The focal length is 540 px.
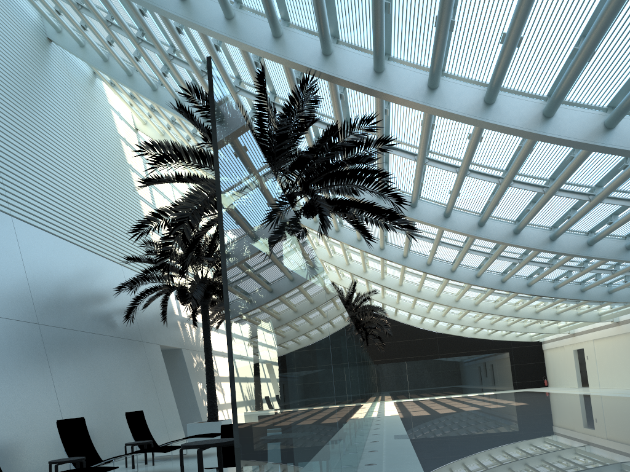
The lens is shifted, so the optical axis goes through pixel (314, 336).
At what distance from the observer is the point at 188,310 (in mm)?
21862

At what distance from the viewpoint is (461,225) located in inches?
579

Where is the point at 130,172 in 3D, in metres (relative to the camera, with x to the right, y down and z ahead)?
(-7.03, -6.21, 20.38)

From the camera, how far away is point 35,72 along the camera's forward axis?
15291 mm

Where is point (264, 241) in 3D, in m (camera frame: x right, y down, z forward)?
(-0.27, -0.50, 2.84)

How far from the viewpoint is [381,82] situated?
904 centimetres

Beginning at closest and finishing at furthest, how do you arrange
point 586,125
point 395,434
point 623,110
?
point 623,110 < point 586,125 < point 395,434

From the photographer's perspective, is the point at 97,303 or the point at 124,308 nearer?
the point at 97,303

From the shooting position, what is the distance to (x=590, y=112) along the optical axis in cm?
856

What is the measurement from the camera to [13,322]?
10.7 m

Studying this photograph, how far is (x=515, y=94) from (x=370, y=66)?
2461 millimetres

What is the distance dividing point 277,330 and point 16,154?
42.3 feet

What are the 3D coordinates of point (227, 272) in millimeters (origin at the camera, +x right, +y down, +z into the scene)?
(-334, -242, 2057)

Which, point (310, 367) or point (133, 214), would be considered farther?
point (133, 214)

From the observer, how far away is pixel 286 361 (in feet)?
10.2

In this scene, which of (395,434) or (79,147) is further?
(79,147)

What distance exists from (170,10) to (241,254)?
950 centimetres

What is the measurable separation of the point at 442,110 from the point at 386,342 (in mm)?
30968

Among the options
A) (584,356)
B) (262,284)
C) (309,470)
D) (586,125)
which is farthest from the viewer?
(584,356)

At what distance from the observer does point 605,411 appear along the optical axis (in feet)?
49.6

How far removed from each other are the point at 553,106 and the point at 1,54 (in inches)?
528

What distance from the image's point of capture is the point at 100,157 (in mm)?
17982

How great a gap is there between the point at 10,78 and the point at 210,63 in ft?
48.9
